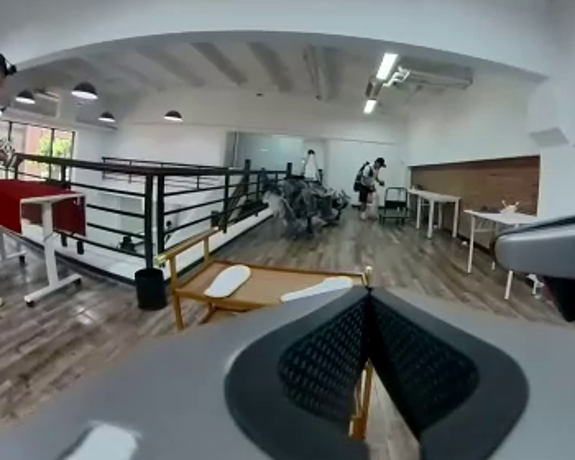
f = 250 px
Looking at this photo, is the surface at (375, 43) farther from the camera than the black railing at pixel (151, 197)? Answer in JSON. -> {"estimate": false}
Which has the larger distance to the camera, the surface at (403, 22) or the surface at (385, 140)? Answer in JSON. -> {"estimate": "surface at (385, 140)"}
How far would I have to move to get from the surface at (375, 43) to the black railing at pixel (151, 197) in a straight line in centimeters? Answer in JSON. -> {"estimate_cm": 227}
Camera-to-surface at (426, 87) range in centimeters? Answer in JSON. -> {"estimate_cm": 418}
Could you check which is nearer to the camera, the surface at (168, 147) or the surface at (258, 289)? Answer in JSON. -> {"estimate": "surface at (258, 289)"}
How far is the surface at (403, 22) located from the surface at (572, 2) in centimeters? Answer in JSON. -> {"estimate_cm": 177}
Straight-line distance, the surface at (258, 289) to the surface at (426, 87) in centimeters? Answer in JSON. -> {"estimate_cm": 553}
